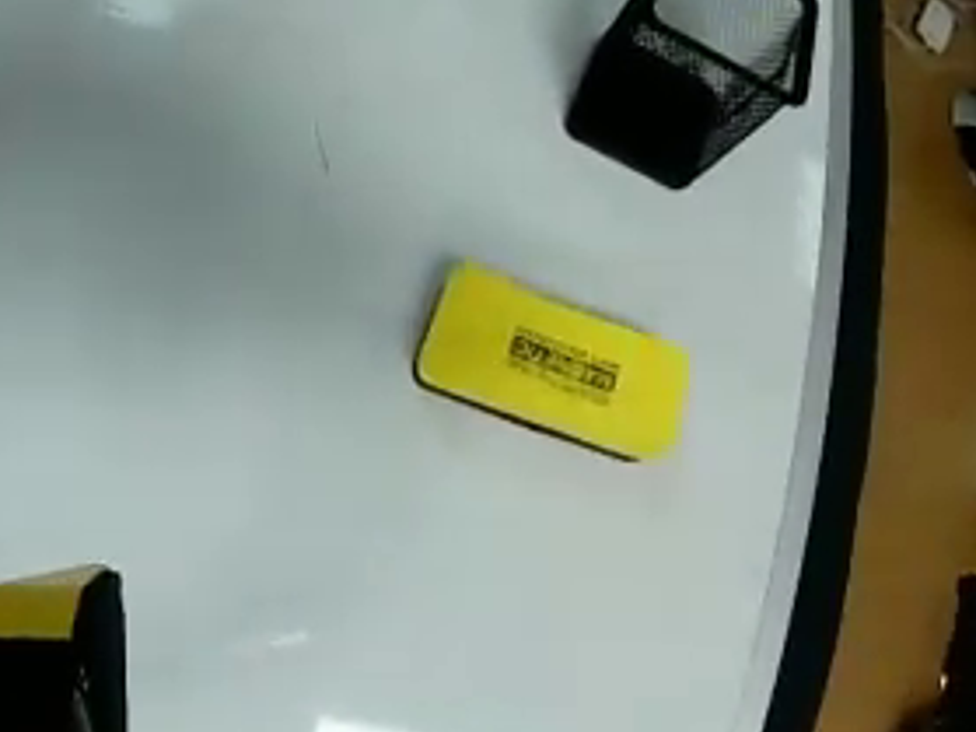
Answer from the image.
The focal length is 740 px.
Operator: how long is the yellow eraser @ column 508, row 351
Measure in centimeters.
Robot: 10.9
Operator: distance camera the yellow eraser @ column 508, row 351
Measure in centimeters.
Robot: 29.2
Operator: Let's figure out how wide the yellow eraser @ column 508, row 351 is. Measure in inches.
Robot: 2.0
